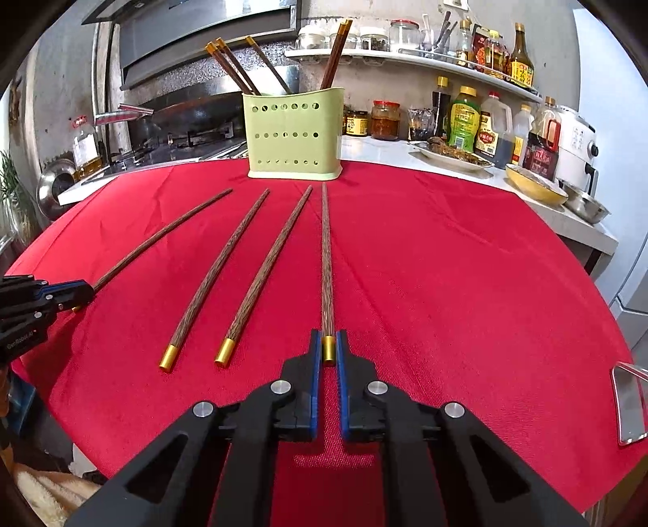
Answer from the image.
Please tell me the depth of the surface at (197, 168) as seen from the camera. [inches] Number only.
16.6
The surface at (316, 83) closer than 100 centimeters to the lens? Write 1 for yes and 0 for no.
1
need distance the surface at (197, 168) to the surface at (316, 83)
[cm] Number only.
55.0
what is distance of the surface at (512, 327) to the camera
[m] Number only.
0.140
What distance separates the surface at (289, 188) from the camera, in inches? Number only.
12.2
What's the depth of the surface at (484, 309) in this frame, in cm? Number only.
15.4
